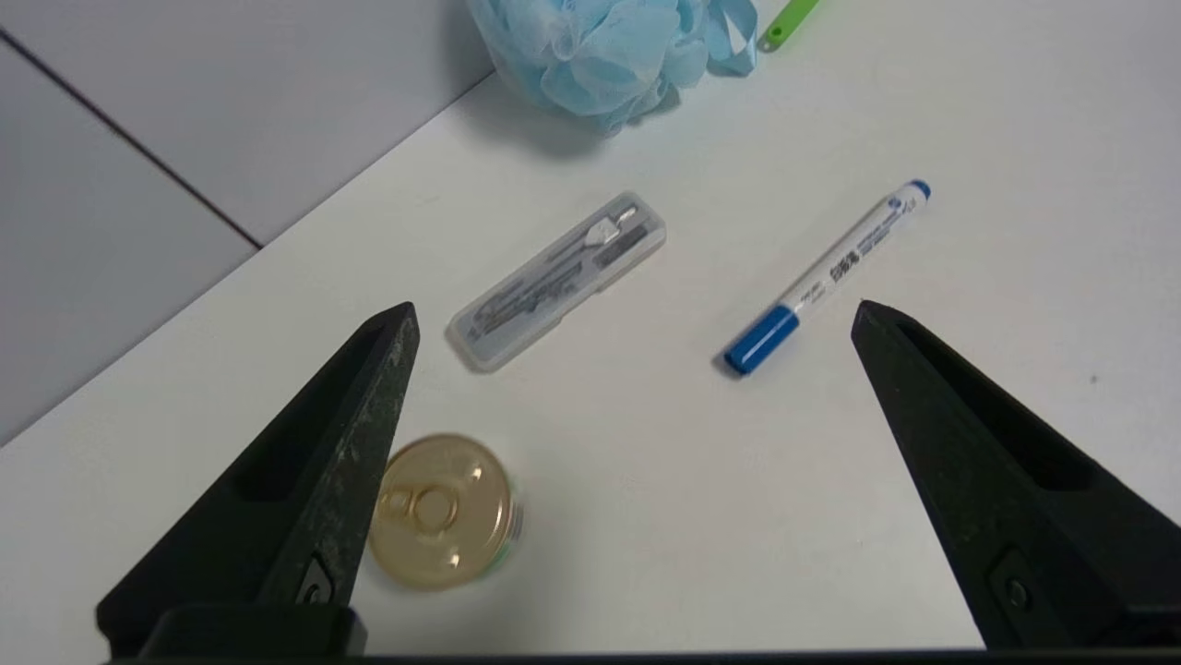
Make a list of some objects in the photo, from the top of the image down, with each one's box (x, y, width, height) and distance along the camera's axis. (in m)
- blue whiteboard marker: [724, 180, 207, 195]; 0.310 m
- clear plastic case: [447, 192, 219, 180]; 0.321 m
- gold tin can: [369, 434, 152, 156]; 0.261 m

